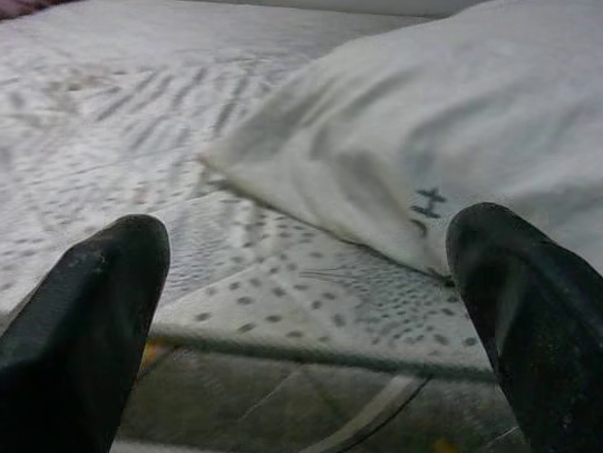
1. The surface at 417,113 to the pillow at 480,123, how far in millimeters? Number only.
40
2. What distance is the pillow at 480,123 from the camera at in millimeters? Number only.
269
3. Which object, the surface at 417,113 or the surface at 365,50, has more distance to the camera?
surface at 365,50
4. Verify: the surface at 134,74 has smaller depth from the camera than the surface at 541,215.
No.
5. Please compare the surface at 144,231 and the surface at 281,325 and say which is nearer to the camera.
surface at 144,231
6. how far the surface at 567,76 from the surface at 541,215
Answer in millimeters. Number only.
87
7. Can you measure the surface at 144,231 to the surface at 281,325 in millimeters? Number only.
194
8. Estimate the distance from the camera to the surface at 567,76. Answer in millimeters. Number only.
263
